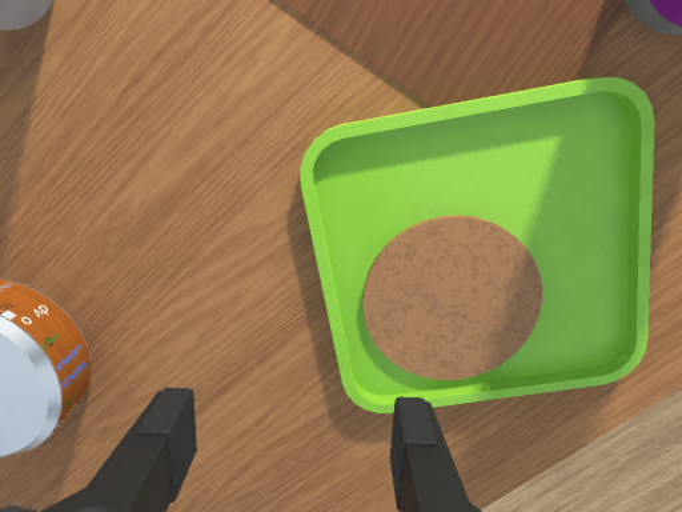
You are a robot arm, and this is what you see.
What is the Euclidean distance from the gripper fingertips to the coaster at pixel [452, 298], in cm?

11.5 cm.

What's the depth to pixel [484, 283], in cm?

22.2 cm.

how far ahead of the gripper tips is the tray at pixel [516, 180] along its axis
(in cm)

9.5 cm.

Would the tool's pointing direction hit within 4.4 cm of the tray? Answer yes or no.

No.

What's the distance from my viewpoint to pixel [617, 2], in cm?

18.7 cm.

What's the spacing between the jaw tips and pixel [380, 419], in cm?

13.3 cm.

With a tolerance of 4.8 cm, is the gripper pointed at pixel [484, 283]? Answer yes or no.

No.

